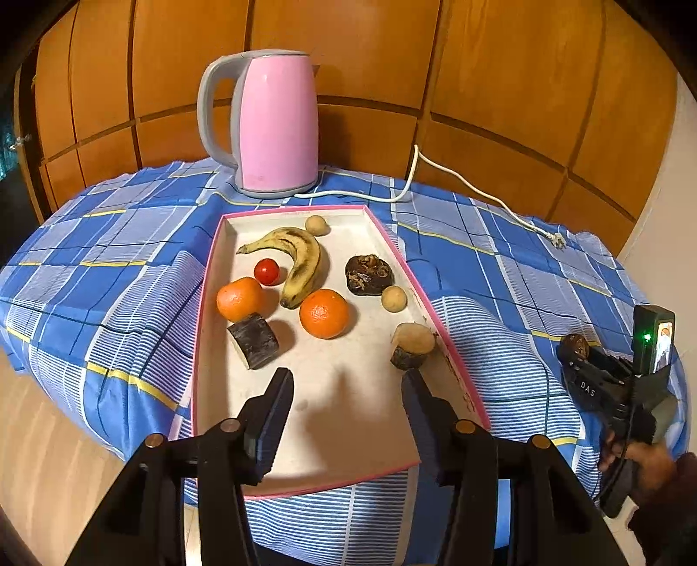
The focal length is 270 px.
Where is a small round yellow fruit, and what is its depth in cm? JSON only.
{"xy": [393, 299], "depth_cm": 23.7}
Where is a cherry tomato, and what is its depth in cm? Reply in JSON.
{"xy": [267, 270], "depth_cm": 24.3}
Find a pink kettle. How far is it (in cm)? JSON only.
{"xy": [274, 97], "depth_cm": 28.1}
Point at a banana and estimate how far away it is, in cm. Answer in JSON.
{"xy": [296, 242], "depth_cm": 26.9}
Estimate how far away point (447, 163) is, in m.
0.494
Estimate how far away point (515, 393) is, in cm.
19.0
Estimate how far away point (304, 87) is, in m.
0.291
